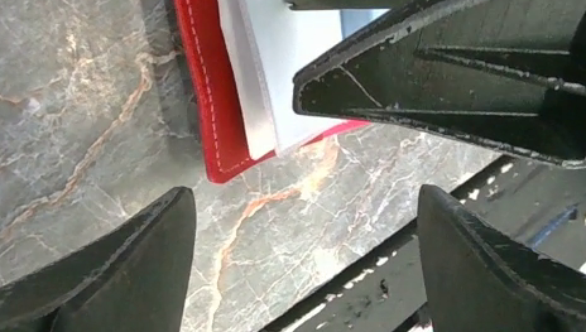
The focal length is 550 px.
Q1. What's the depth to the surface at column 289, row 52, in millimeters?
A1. 190 millimeters

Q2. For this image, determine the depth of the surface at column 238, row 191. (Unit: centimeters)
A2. 19.9 centimeters

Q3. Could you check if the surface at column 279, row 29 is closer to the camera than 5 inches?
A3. no

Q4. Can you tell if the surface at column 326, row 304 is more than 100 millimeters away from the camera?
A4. yes

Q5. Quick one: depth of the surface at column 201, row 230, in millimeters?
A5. 193 millimeters

